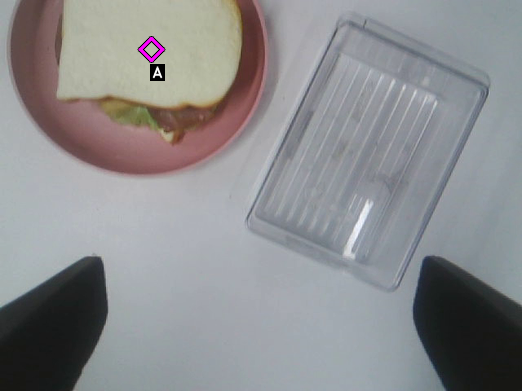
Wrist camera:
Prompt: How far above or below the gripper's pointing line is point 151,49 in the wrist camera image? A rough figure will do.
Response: 55 millimetres up

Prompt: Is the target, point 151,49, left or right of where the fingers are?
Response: left

